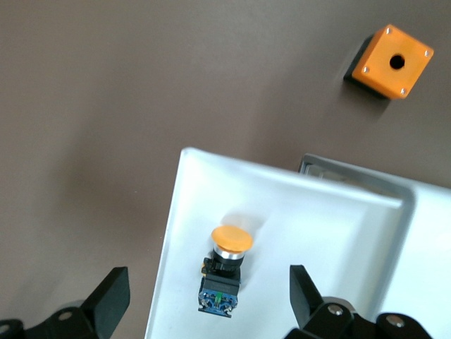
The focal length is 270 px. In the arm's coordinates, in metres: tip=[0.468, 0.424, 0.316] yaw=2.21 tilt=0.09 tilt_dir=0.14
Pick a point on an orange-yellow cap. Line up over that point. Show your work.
Orange-yellow cap: at (230, 238)
Going straight down, the gripper lands at: (219, 212)
Gap right in the image ≈ 0.011 m
Gap up in the image ≈ -0.017 m
Image right, in the arm's axes = (cos(yaw), sin(yaw)) = (cos(2.21), sin(2.21)) = (-0.597, 0.803)
Image up, in the arm's axes = (-sin(yaw), cos(yaw)) = (-0.803, -0.597)
Move = gap right * image right + gap up * image up = 0.011 * (-0.597, 0.803) + (-0.017) * (-0.803, -0.597) = (0.007, 0.019) m
Goal = tip + move = (0.468, 0.424) + (0.007, 0.019) = (0.475, 0.443) m
Distance to move = sqrt(0.007^2 + 0.019^2) = 0.02025 m
Lined up before moving (within 0.02 m)? 0.02025 >= 0.02, so no
